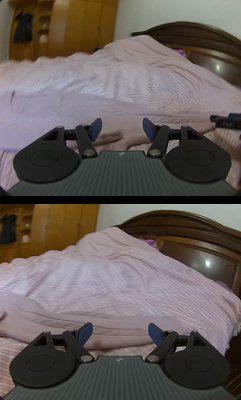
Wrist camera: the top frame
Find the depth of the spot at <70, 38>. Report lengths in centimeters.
245 centimeters
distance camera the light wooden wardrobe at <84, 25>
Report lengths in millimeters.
2491 millimeters
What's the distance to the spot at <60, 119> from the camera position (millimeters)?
219 millimeters
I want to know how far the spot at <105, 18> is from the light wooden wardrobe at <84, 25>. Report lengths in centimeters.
66 centimeters
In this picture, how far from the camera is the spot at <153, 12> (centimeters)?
177 centimeters
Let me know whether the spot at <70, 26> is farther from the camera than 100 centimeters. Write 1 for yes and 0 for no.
1
